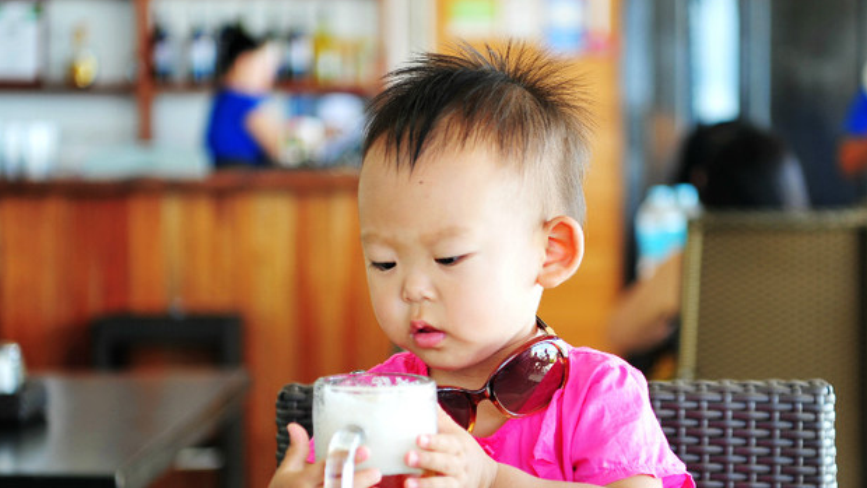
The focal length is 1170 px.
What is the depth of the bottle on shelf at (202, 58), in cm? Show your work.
Edge pixels: (203, 27), (200, 83)
Actual span ≈ 27.8 cm
Span in pixels = √((203 − 200)² + (83 − 27)²) = 56 px
Distance = focal length × actual span ÷ span in pixels = 1170 × 27.8 ÷ 56 = 580.8 cm
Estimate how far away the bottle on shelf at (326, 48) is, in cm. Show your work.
Edge pixels: (322, 13), (325, 83)
Actual span ≈ 35.3 cm
Span in pixels = √((325 − 322)² + (83 − 13)²) = 70 px
Distance = focal length × actual span ÷ span in pixels = 1170 × 35.3 ÷ 70 = 590.0 cm
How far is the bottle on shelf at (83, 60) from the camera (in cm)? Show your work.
Edge pixels: (85, 25), (78, 88)
Actual span ≈ 32.1 cm
Span in pixels = √((85 − 78)² + (88 − 25)²) = 63 px
Distance = focal length × actual span ÷ span in pixels = 1170 × 32.1 ÷ 63 = 596.1 cm
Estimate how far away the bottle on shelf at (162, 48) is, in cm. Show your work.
Edge pixels: (162, 24), (163, 81)
Actual span ≈ 28.7 cm
Span in pixels = √((163 − 162)² + (81 − 24)²) = 57 px
Distance = focal length × actual span ÷ span in pixels = 1170 × 28.7 ÷ 57 = 589.1 cm
